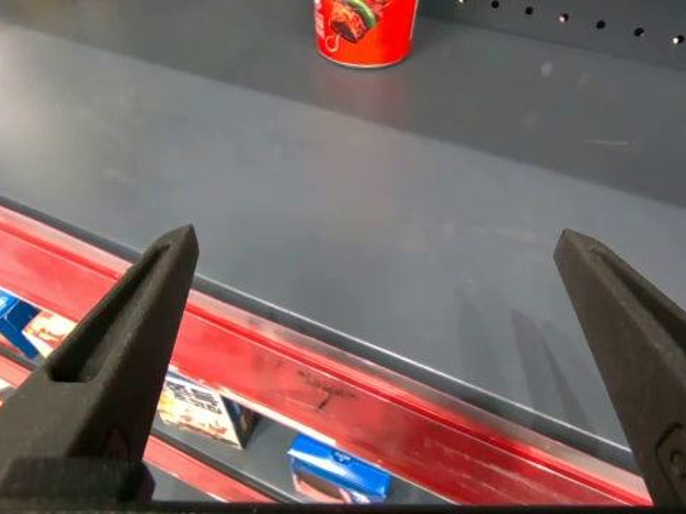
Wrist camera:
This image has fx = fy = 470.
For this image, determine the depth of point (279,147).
Roughly 243 mm.
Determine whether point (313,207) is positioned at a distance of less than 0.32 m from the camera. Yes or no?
Yes
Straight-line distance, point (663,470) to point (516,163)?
Looks like 182 mm.
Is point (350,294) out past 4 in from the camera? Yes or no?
Yes
